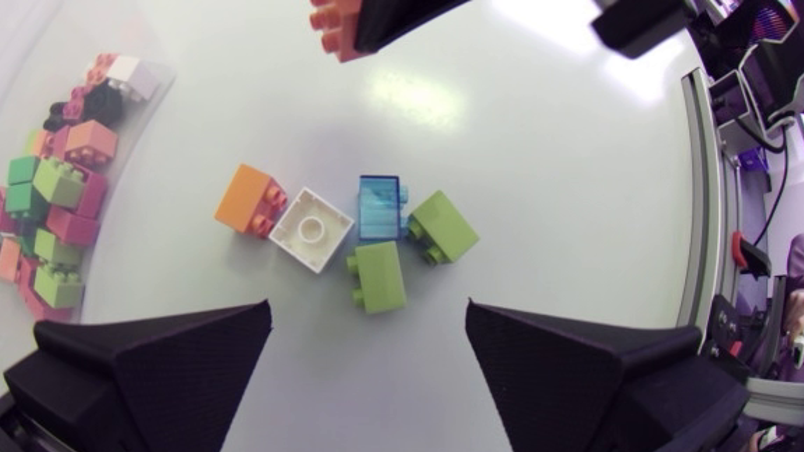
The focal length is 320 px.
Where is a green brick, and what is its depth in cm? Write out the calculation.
Pixel: (441, 230)
Endpoints: (419, 207), (459, 257)
Size in pixels = √((459 - 419)² + (257 - 207)²) = 64 px
Real size ≈ 3.1 cm
Depth = focal length · real size / size in pixels = 320 · 3.1 / 64 = 15.5 cm
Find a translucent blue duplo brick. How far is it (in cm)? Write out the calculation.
Pixel: (382, 193)
Endpoints: (383, 177), (383, 239)
Size in pixels = 239 - 177 = 62 px
Real size ≈ 3.0 cm
Depth = focal length · real size / size in pixels = 320 · 3.0 / 62 = 15.5 cm
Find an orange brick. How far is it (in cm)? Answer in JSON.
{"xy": [255, 200], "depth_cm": 14.8}
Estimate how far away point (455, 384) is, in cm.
16.7
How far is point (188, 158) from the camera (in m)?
0.182
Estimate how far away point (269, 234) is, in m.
0.170
